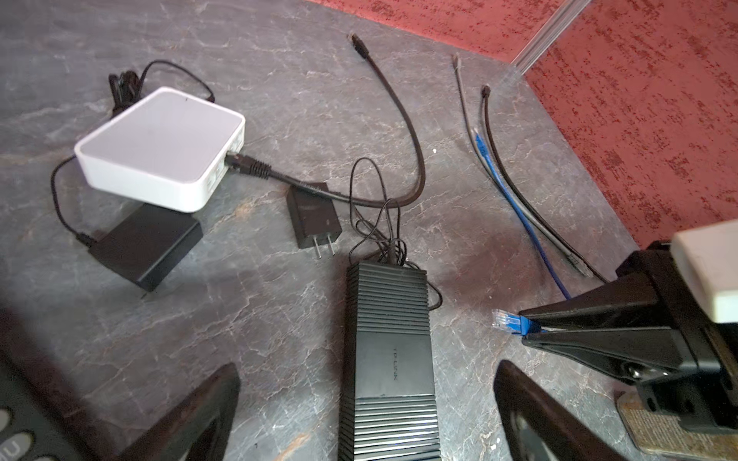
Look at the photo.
<question>How far across, left or right, is the plug @ 504,320 from the jaws? Use millimeters. A rough figure will do.</question>
<answer>103 to the right</answer>
<question>How close are the fingertips to the white box @ 160,147, distance-wise? Use millimeters. A rough figure will do.</question>
<answer>192</answer>
<question>Measure the sideways offset of the switch @ 389,359 from the jaws. Use millimeters. A rough figure will do.</question>
<answer>19 to the right</answer>
<question>Need depth of the plug @ 504,320 from the camera. Use millimeters. A rough figure will do.</question>
<answer>190</answer>
